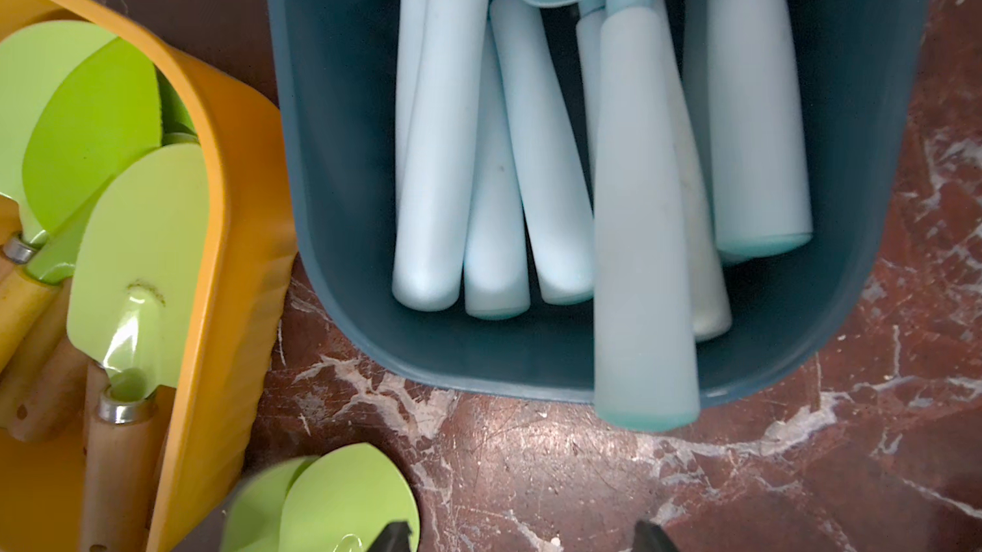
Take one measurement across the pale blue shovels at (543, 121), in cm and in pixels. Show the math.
Real size ≈ 2.1 cm
Edge pixels: (510, 128), (568, 117)
Size in the image = √((568 - 510)² + (128 - 117)²) = 59 px
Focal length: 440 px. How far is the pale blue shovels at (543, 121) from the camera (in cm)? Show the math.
Distance = focal length × real size / size in the image = 440 × 2.1 / 59 = 15.7 cm
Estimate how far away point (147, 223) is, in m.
0.184
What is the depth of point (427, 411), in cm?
22.4
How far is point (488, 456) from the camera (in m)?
0.222
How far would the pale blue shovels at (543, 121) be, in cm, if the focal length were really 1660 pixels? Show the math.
Distance = focal length × real size / size in the image = 1660 × 2.1 / 59 = 59.1 cm
